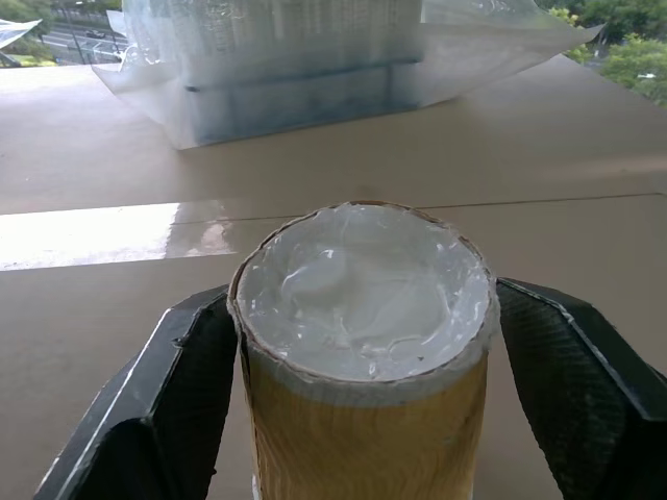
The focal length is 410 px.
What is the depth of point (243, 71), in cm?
32.4
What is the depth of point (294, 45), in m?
0.331
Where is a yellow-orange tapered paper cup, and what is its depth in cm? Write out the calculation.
Pixel: (366, 344)
Endpoints: (240, 351), (488, 351)
Span in pixels = 488 - 240 = 248 px
True span ≈ 4.6 cm
Distance from the camera = focal length × true span / span in pixels = 410 × 4.6 / 248 = 7.6 cm
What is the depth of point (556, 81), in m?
0.386
